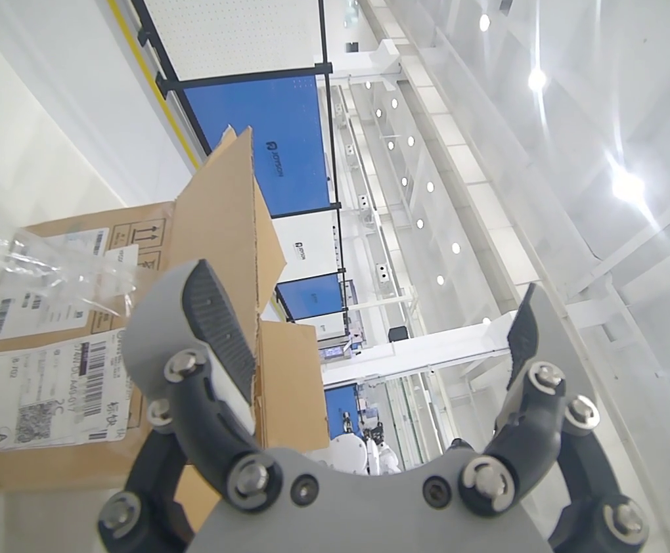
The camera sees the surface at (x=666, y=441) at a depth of 307.6 cm.
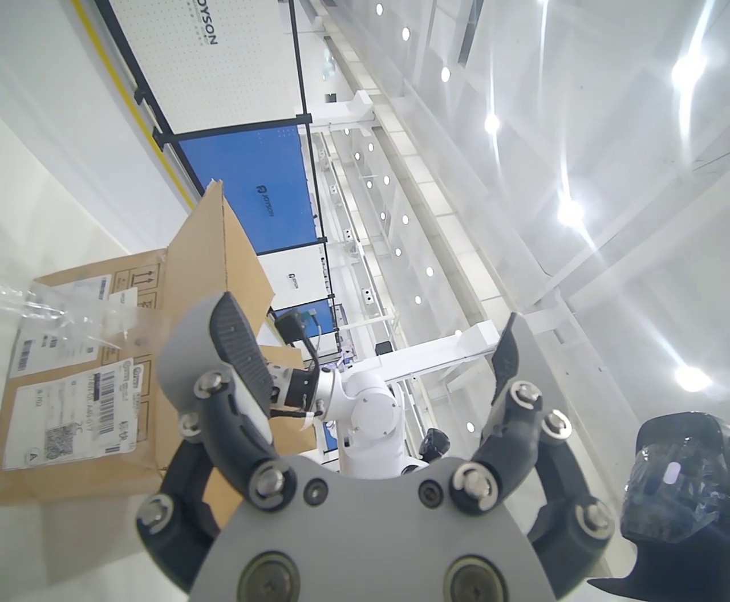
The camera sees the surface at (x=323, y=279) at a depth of 392.0 cm.
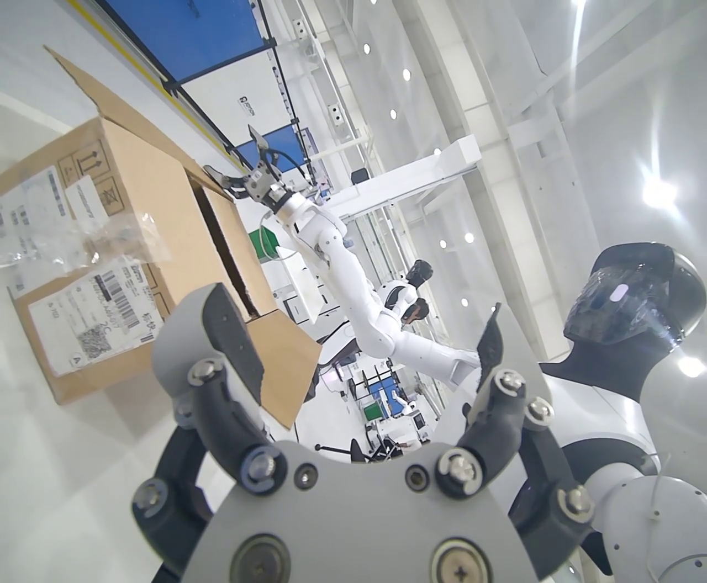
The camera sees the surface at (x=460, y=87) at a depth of 400.0 cm.
